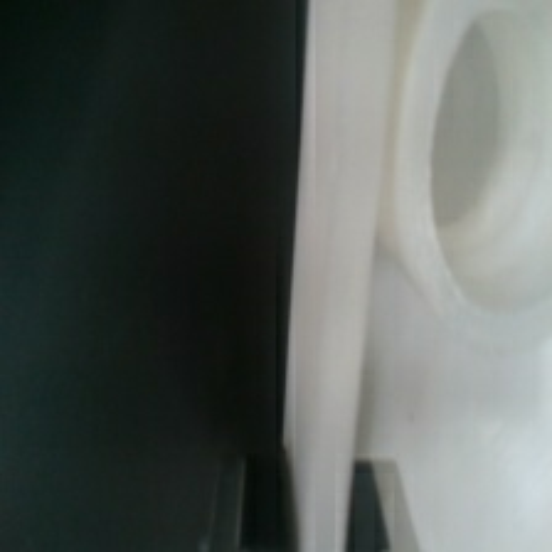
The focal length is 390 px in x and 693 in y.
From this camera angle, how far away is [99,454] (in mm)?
97
